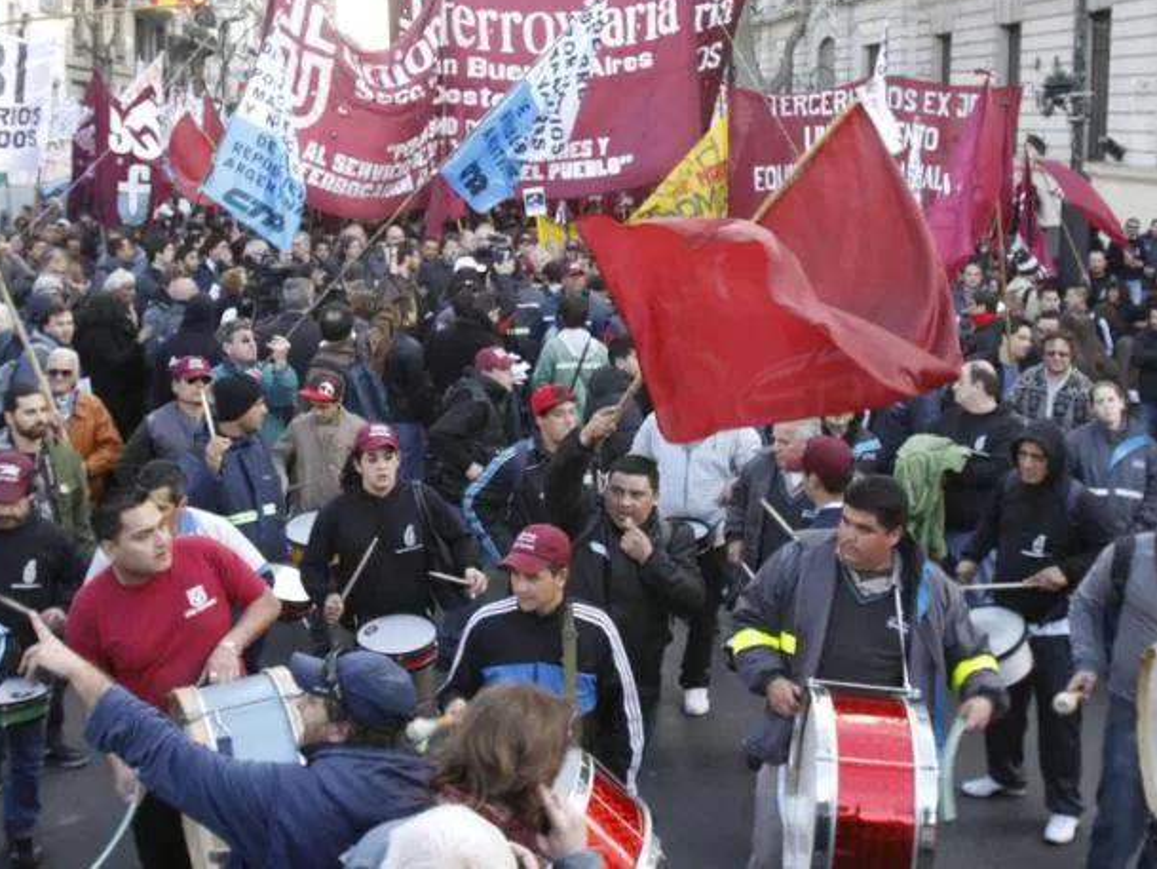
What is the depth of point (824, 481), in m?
5.54
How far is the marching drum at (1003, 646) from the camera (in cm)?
555.1
